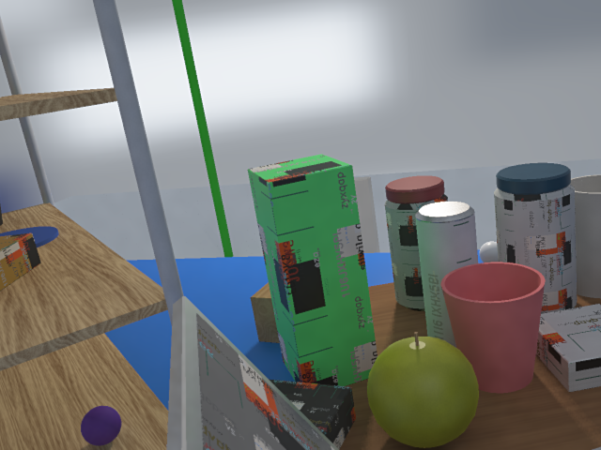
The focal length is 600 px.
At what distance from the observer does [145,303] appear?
0.400 metres

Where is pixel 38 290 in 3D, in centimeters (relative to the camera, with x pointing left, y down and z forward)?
(19.6, 4.9, 46.0)

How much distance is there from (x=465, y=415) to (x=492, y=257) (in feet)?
1.122

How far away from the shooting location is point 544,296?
0.568 m

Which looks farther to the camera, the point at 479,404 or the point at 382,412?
the point at 479,404

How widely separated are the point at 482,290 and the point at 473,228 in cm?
5.5

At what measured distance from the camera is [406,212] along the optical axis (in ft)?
1.989

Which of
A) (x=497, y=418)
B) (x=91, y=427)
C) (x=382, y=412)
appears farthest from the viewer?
(x=91, y=427)

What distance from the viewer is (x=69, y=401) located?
570mm

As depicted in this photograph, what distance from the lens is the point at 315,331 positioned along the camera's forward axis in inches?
19.89

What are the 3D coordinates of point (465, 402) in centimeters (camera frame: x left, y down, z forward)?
(-11.3, 12.2, 40.4)

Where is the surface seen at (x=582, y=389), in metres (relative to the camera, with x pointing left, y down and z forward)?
(-0.225, 0.132, 0.463)

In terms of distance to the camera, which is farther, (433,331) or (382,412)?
(433,331)

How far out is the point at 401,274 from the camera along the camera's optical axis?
2.086 feet

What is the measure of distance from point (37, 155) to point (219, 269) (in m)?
0.282

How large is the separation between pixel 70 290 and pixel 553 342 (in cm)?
38.4

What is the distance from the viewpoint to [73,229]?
0.629m

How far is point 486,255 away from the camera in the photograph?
0.715 m

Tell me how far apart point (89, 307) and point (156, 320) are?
13.28 inches

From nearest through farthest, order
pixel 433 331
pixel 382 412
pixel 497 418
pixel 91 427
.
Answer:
pixel 382 412 < pixel 497 418 < pixel 91 427 < pixel 433 331

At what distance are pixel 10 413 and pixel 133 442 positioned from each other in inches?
6.02

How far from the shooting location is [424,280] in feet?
1.790
